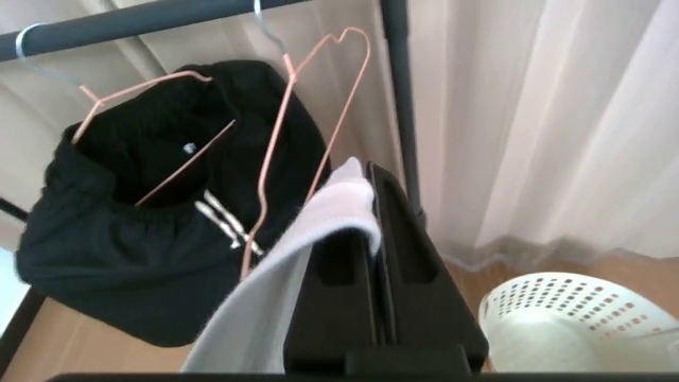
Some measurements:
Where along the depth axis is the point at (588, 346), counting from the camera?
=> 1054 mm
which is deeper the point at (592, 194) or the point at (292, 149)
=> the point at (592, 194)
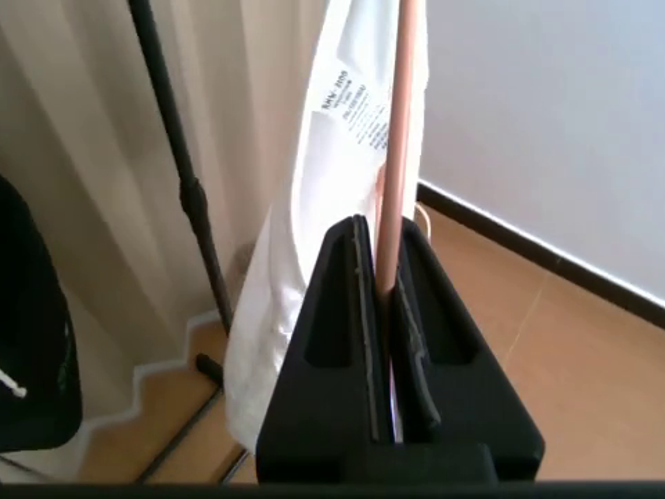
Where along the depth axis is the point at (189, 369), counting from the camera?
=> 1342 mm
